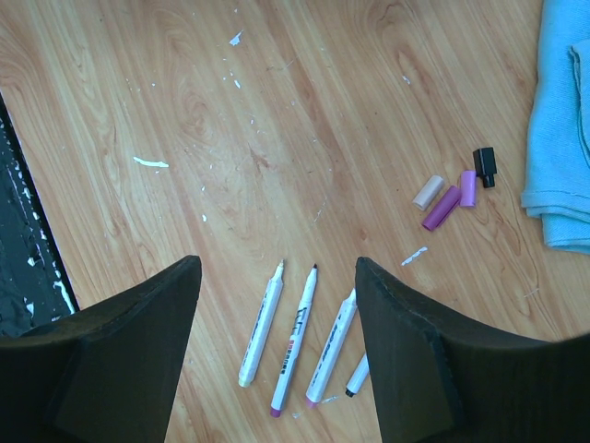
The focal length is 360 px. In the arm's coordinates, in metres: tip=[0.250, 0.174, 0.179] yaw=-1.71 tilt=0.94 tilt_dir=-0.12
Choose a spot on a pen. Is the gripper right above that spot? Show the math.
Pen: at (288, 368)
Spot straight below the gripper: (289, 256)
Error right in the picture ≈ -0.002 m
Error up in the picture ≈ -0.094 m
Picture right, in the arm's axes = (cos(yaw), sin(yaw)) = (cos(-1.71), sin(-1.71)) = (-0.139, -0.990)
Picture up, in the arm's axes = (-sin(yaw), cos(yaw)) = (0.990, -0.139)
Move = error right · picture right + error up · picture up = -0.002 · (-0.139, -0.990) + (-0.094) · (0.990, -0.139) = (-0.093, 0.015) m
Target = tip + move = (0.250, 0.174) + (-0.093, 0.015) = (0.157, 0.189) m
Length of the move = √((-0.093)² + 0.015²) = 0.094 m
Lined up (within 0.02 m)? 0.094 ≥ 0.02, so no
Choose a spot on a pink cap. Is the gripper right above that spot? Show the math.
Pink cap: at (447, 203)
Spot straight below the gripper: (289, 256)
Error right in the picture ≈ 0.133 m
Error up in the picture ≈ 0.044 m
Picture right, in the arm's axes = (cos(yaw), sin(yaw)) = (cos(-1.71), sin(-1.71)) = (-0.139, -0.990)
Picture up, in the arm's axes = (-sin(yaw), cos(yaw)) = (0.990, -0.139)
Move = error right · picture right + error up · picture up = 0.133 · (-0.139, -0.990) + 0.044 · (0.990, -0.139) = (0.025, -0.138) m
Target = tip + move = (0.250, 0.174) + (0.025, -0.138) = (0.275, 0.036) m
Length of the move = √(0.025² + (-0.138)²) = 0.140 m
Lined up (within 0.02 m)? 0.140 ≥ 0.02, so no
